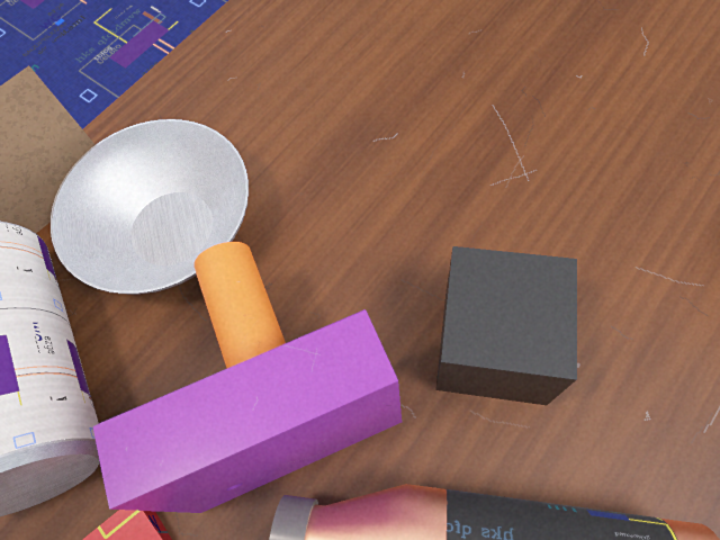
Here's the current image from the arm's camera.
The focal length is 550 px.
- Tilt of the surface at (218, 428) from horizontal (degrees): 0
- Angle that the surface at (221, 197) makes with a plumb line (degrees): 51
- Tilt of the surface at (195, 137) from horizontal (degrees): 57
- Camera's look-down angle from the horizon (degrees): 65
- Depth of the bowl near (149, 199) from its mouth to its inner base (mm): 30
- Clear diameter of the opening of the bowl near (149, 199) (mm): 101
